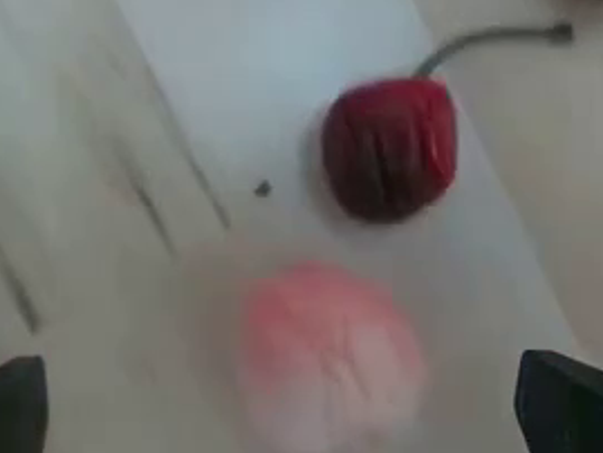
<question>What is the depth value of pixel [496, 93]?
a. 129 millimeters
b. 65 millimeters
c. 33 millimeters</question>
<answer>a</answer>
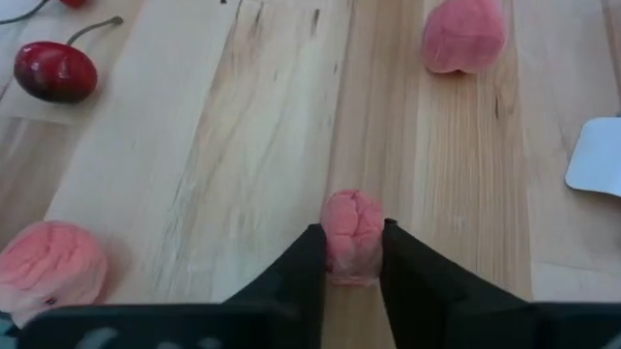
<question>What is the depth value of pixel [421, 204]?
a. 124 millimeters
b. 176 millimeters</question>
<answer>a</answer>
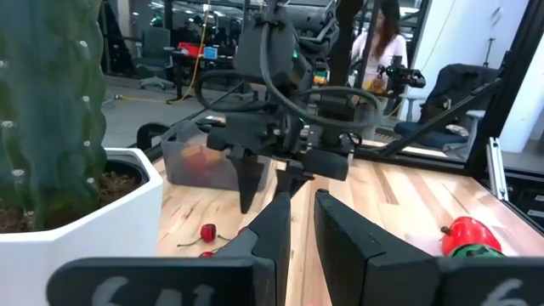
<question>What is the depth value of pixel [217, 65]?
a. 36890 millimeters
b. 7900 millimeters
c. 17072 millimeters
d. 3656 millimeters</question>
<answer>d</answer>
